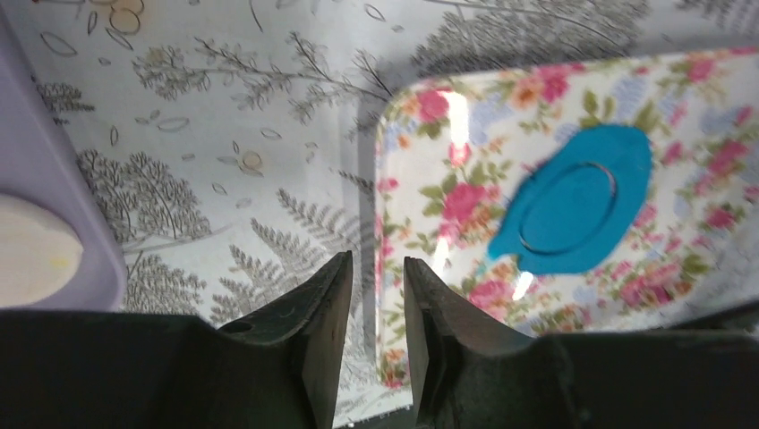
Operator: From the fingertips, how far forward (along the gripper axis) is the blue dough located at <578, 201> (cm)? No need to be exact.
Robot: 8
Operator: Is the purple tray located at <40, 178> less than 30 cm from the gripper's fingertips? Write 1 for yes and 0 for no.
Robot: 1
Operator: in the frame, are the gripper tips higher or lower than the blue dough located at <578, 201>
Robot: lower
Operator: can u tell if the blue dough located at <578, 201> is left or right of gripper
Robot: right
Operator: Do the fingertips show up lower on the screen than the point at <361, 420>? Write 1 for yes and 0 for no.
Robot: 0
